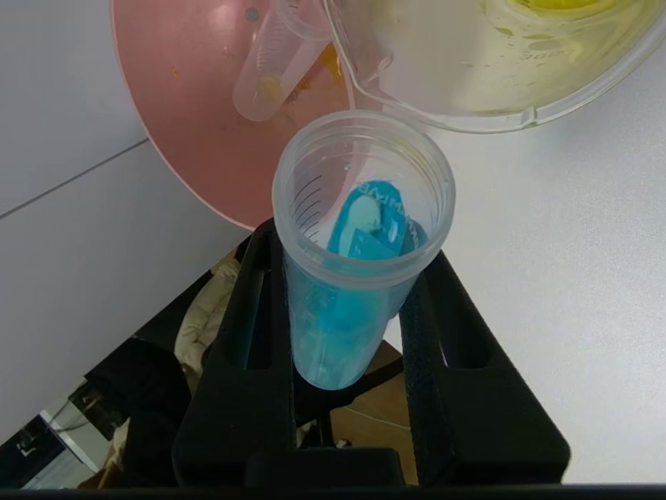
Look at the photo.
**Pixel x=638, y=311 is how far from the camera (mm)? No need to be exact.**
Around 241 mm.

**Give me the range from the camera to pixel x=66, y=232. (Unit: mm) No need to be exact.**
Around 396 mm.

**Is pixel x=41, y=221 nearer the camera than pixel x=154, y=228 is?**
Yep.

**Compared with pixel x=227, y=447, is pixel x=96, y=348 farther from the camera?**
Yep.

